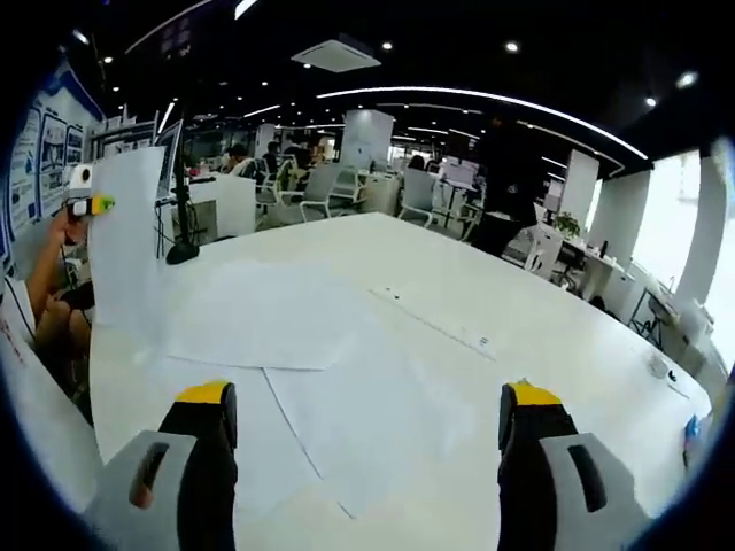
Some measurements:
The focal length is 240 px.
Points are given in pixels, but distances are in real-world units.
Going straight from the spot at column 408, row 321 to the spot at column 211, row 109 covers 622 cm.
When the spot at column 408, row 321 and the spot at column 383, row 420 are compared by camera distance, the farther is the spot at column 408, row 321.
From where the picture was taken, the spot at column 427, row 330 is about 41 cm away.
